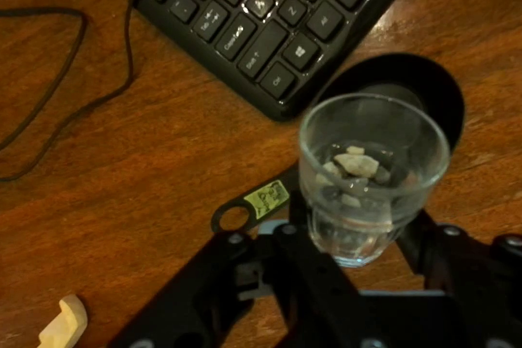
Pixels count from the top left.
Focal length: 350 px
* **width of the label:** 16 millimeters
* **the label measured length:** 24 millimeters
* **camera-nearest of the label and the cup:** the cup
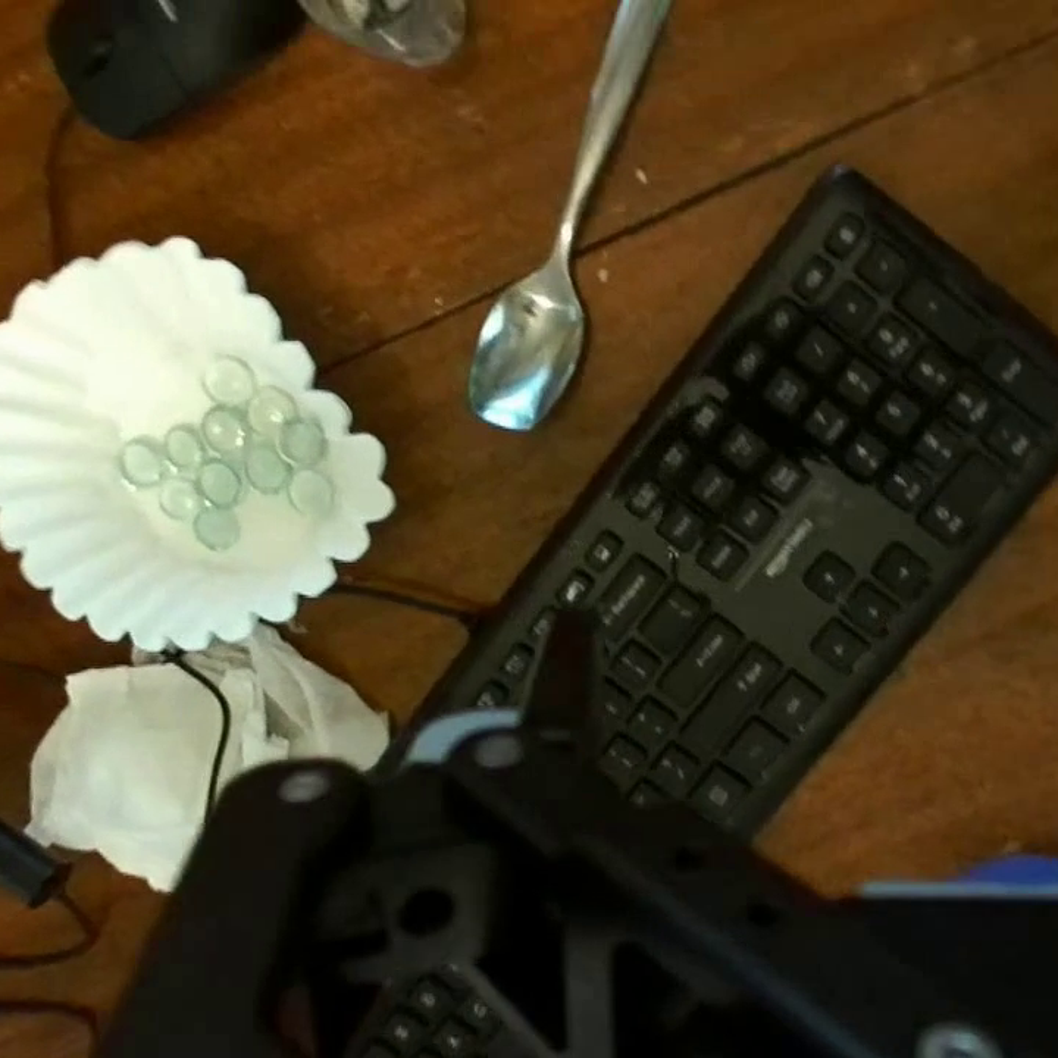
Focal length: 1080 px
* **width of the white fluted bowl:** 135 millimeters
